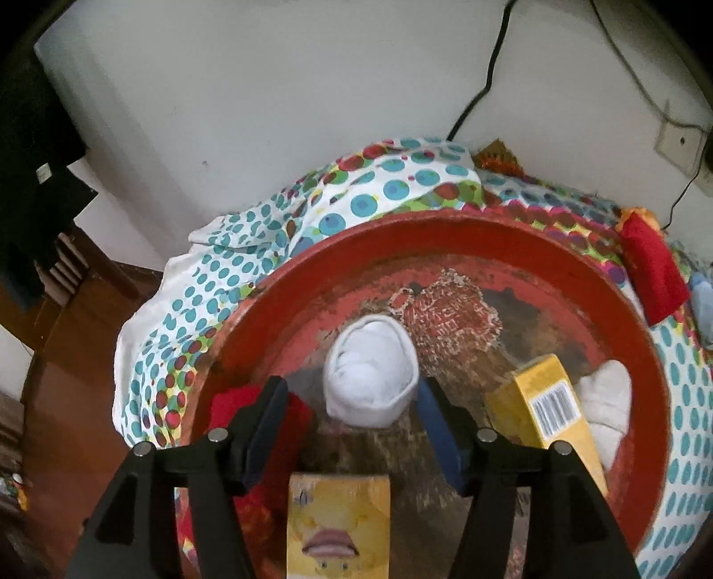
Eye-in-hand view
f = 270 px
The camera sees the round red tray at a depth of 183 mm.
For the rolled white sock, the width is 52 mm.
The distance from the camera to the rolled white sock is 134 mm.
